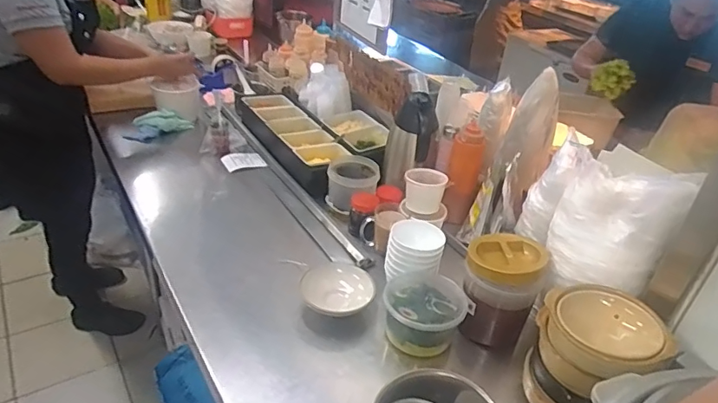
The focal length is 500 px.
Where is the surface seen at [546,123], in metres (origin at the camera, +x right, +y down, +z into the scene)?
(0.402, -0.166, 1.058)

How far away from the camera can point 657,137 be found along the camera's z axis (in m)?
1.442

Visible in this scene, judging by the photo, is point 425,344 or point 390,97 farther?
point 390,97

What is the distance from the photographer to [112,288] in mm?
2192

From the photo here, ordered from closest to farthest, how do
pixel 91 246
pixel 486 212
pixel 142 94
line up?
pixel 486 212 → pixel 142 94 → pixel 91 246

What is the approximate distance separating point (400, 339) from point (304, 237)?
381 mm

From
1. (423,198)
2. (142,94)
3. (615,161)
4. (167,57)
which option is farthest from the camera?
(142,94)

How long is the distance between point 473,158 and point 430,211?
6.12 inches

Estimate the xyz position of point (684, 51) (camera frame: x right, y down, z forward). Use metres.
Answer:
(1.061, -0.489, 1.588)

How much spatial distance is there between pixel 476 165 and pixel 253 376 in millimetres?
645

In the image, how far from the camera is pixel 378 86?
1.414 metres

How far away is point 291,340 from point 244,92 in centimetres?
95.7

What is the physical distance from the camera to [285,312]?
944 mm

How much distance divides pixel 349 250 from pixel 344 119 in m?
0.498

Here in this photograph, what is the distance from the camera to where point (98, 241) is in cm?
207.7

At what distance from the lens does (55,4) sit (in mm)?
1248

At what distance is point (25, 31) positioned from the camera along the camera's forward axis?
1.171m

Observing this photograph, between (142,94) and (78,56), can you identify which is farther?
(142,94)

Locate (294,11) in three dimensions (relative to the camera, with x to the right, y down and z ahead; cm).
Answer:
(-26.6, -79.4, 215.7)

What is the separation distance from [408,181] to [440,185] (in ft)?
0.237

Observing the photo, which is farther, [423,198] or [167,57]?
[167,57]

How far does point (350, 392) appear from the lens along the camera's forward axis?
80.2 cm

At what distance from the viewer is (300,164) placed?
4.296 ft
